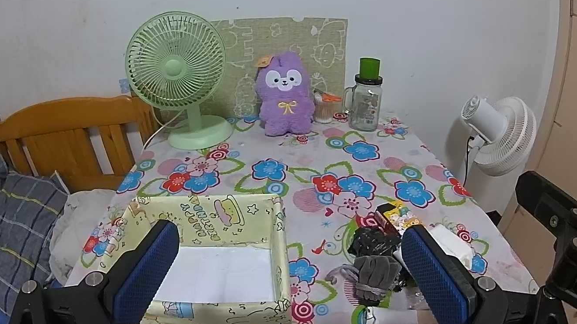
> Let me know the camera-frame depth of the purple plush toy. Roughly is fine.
roughly 66 cm
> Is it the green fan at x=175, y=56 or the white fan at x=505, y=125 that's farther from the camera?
the white fan
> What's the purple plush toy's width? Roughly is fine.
roughly 12 cm
